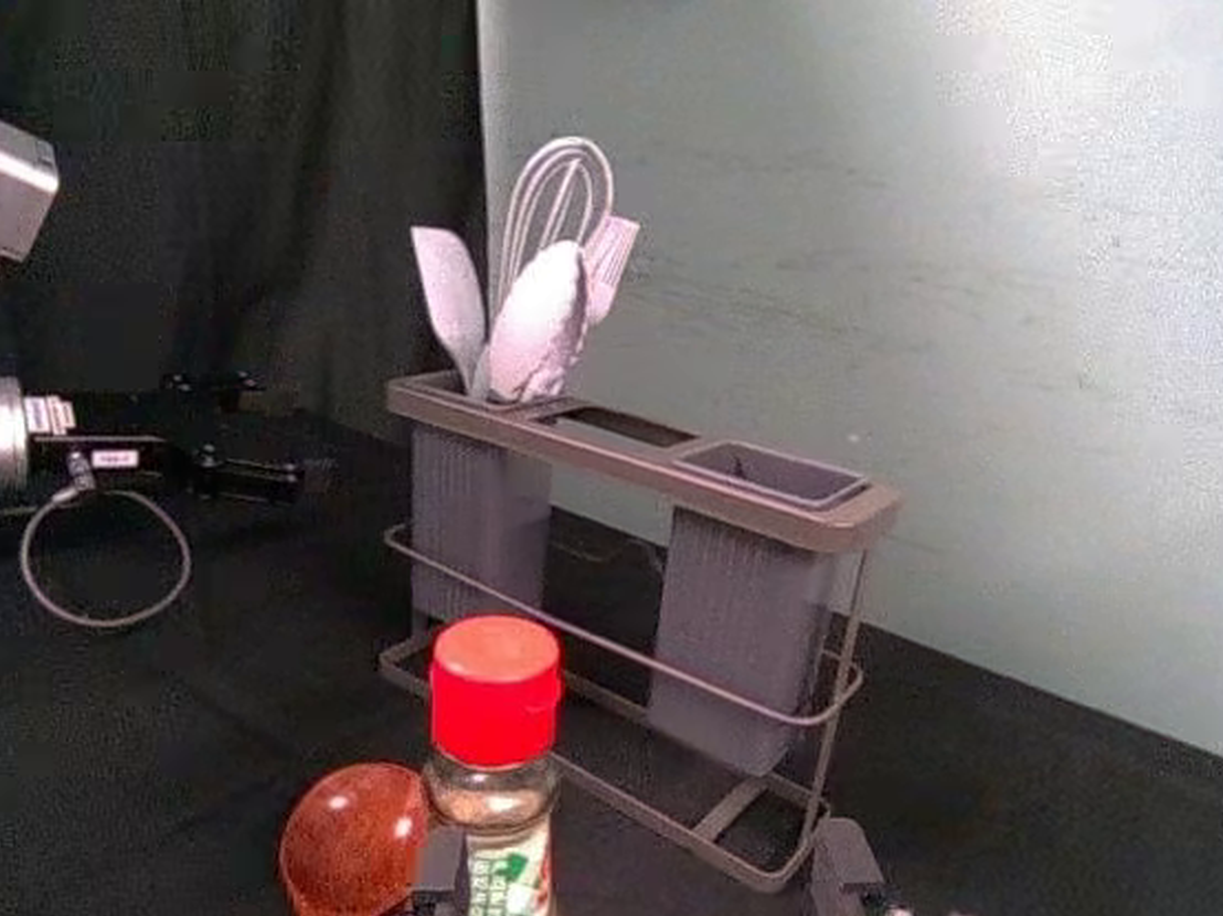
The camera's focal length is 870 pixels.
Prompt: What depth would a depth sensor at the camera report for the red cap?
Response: 19.1 cm

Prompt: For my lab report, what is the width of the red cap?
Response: 2.9 cm

